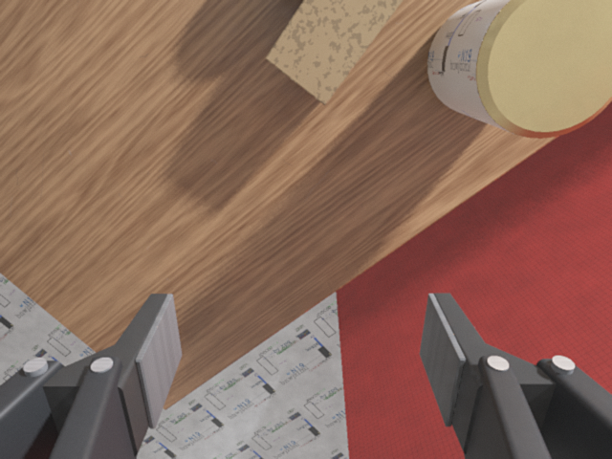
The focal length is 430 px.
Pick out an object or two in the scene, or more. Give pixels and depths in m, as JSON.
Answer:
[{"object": "can", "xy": [526, 64], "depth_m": 0.206}, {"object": "box", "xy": [328, 41], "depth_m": 0.261}]

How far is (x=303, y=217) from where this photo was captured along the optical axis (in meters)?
0.356

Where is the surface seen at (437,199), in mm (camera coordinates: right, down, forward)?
(106, -24, 347)

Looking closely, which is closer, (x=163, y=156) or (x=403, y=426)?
(x=163, y=156)

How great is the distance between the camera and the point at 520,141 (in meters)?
0.328

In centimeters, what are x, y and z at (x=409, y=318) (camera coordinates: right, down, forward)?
(20.9, 18.0, 86.8)

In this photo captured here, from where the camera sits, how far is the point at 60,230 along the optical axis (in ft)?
1.199

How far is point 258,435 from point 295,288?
1.367m

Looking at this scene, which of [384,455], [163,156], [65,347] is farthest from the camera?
[65,347]

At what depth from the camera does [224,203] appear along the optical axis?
0.353m

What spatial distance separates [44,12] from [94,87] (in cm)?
5.6

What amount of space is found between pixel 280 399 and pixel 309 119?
134.1 cm

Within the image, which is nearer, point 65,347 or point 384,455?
point 384,455

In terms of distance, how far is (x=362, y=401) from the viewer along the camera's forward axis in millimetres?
777

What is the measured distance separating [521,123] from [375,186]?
0.458ft

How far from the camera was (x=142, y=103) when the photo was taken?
12.78 inches

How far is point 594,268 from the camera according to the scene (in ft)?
2.145

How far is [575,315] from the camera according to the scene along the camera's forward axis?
24.16 inches
